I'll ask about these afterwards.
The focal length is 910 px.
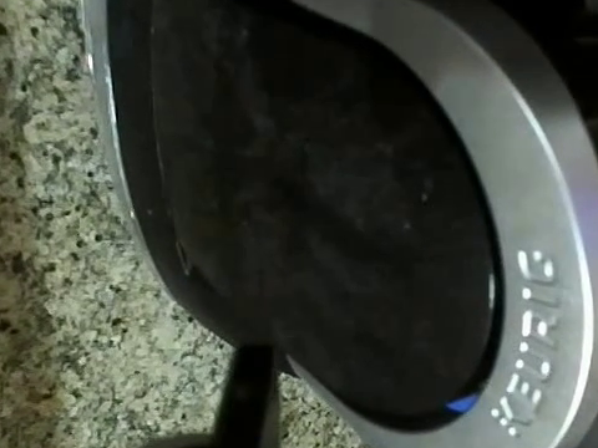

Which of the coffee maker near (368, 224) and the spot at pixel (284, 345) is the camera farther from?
The spot at pixel (284, 345).
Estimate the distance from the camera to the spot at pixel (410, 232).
About 211 millimeters.
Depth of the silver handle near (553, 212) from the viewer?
About 179 millimeters.
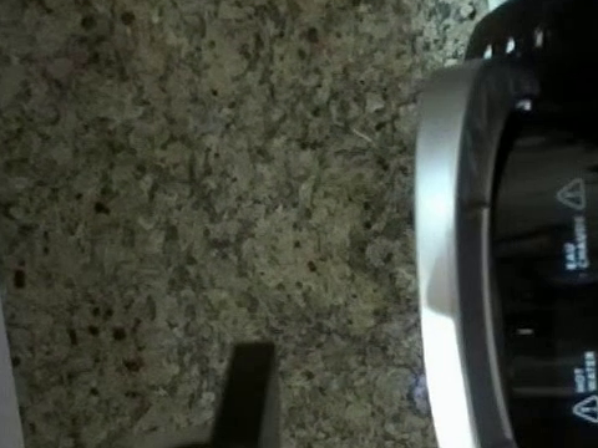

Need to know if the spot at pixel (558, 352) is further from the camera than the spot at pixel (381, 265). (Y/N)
N.
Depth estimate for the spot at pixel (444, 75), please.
About 219 millimeters.
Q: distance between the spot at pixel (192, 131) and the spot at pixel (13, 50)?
About 114 millimeters.
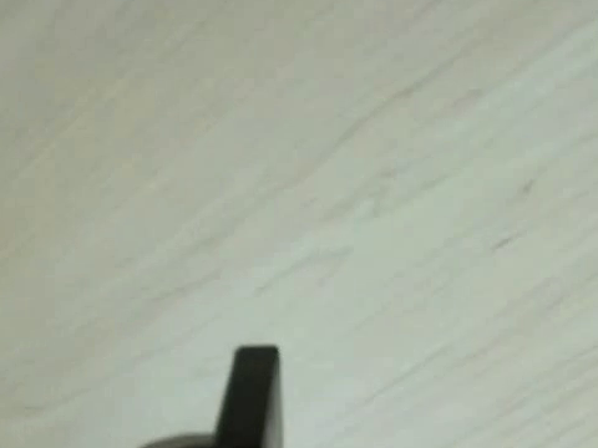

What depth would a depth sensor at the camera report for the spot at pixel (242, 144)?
About 322 millimeters.
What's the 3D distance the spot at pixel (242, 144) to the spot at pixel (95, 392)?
About 127 millimeters.
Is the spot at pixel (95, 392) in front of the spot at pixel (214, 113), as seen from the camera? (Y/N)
N.
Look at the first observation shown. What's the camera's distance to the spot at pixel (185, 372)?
About 640 millimeters.
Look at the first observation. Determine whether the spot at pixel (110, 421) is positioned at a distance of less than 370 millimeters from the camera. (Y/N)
N.
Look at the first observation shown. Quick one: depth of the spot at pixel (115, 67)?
About 329 millimeters.
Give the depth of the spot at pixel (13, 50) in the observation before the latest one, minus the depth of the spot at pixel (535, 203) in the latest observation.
239 millimeters.
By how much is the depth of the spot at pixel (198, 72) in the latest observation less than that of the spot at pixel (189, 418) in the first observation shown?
347 millimeters.
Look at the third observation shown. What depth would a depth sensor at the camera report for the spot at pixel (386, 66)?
About 306 millimeters.
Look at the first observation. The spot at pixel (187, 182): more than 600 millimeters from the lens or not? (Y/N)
N.
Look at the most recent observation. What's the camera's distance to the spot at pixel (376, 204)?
About 324 millimeters.
